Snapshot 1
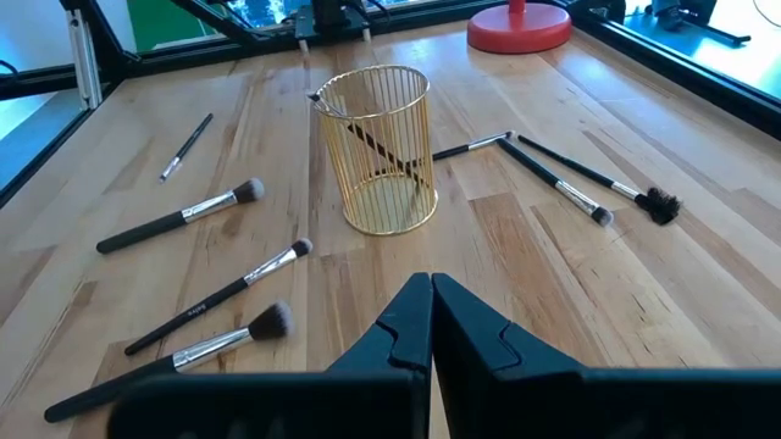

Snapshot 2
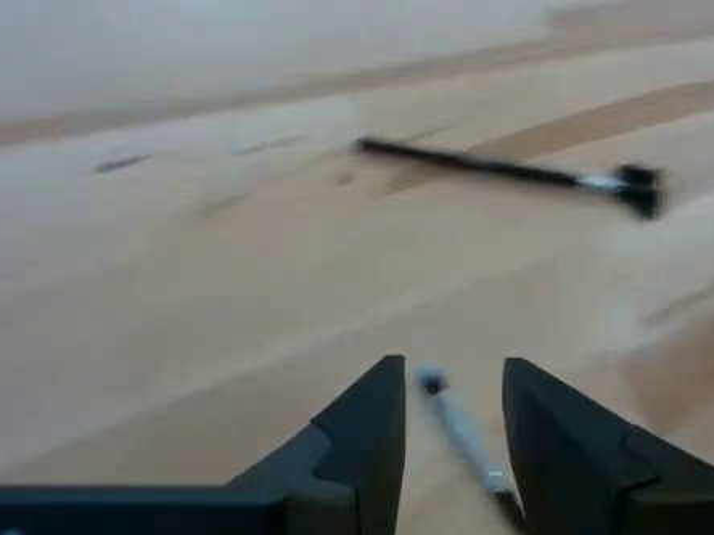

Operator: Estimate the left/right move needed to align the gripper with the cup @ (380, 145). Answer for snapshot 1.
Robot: Left 0.022 metres.
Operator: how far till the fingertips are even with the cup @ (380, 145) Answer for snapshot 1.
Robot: Roughly 0.171 metres.
